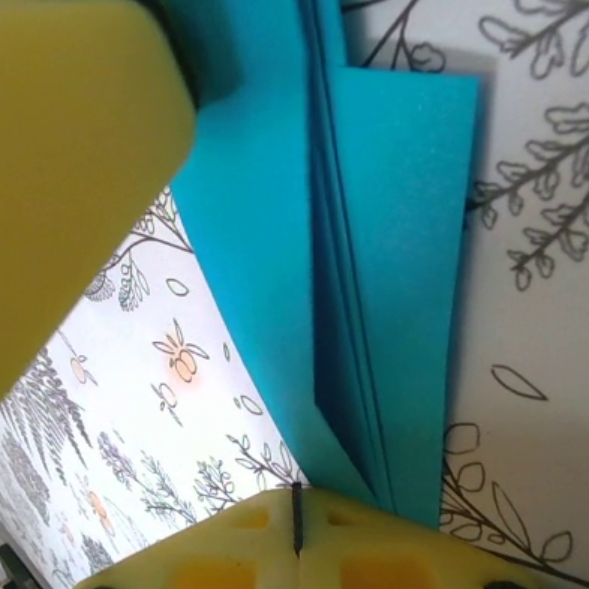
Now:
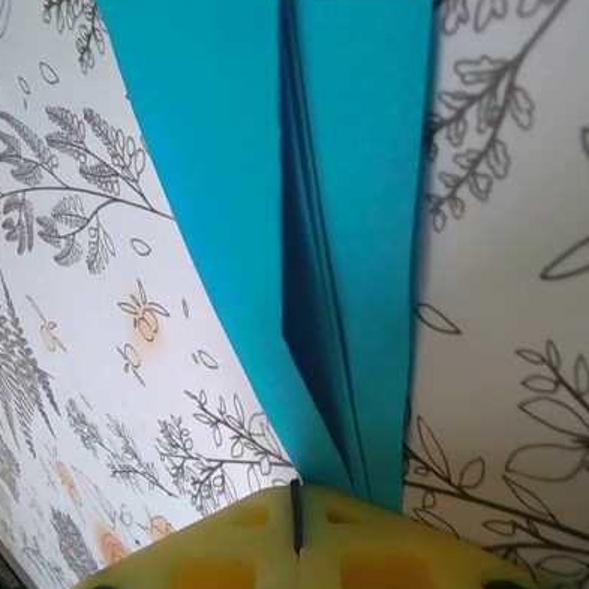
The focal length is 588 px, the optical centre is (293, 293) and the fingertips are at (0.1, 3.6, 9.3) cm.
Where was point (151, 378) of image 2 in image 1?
[189, 419]
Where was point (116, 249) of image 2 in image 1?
[150, 288]
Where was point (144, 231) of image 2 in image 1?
[181, 272]
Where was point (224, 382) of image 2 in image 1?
[268, 429]
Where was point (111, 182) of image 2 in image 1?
[145, 220]
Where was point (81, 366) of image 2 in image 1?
[113, 400]
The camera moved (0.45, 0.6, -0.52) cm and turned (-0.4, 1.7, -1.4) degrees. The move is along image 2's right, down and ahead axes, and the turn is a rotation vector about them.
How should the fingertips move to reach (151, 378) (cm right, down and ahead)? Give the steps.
Match in image 1: (189, 419)
Lens distortion: small
Corrected for the turn = (189, 419) rotated by (0.4, -1.7, 1.4) degrees = (168, 413)
Shift in y = 413 - 378 = 35 px
Pixels from centre = 413 - 293 = 120 px
Depth = (focal length * move down - pixels from centre * move ahead) / shift = (588 * 0.6 - 120 * (-0.52)) / 35 = (352.8 - (-62.4)) / 35 = 415.2 / 35 = 11.9 cm
Right of the camera = (x - centre x) * depth / focal length = (151 - 293) * 11.9 / 588 = -2.9 cm
Down from the camera = (y - centre y) * depth / focal length = (378 - 293) * 11.9 / 588 = 1.7 cm
From the fingertips = (right, down, depth) - fingertips = (-2.9, 1.7, 11.9) - (0.1, 3.6, 9.3) = (-3.0, -1.9, 2.6) cm
Would the fingertips close on that exact spot? no
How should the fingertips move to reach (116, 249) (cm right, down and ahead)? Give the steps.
Match in image 1: (150, 288)
Lens distortion: small
Corrected for the turn = (150, 288) rotated by (0.4, -1.7, 1.4) degrees = (132, 280)
Shift in y = 280 - 249 = 31 px
Pixels from centre = 280 - 293 = -13 px
Depth = (focal length * move down - pixels from centre * move ahead) / shift = (588 * 0.6 - (-13) * (-0.52)) / 31 = (352.8 - 6.76) / 31 = 346.04 / 31 = 11.2 cm
Right of the camera = (x - centre x) * depth / focal length = (116 - 293) * 11.2 / 588 = -3.4 cm
Down from the camera = (y - centre y) * depth / focal length = (249 - 293) * 11.2 / 588 = -0.8 cm
From the fingertips = (right, down, depth) - fingertips = (-3.4, -0.8, 11.2) - (0.1, 3.6, 9.3) = (-3.5, -4.4, 1.9) cm
Would the fingertips close on that exact spot? no
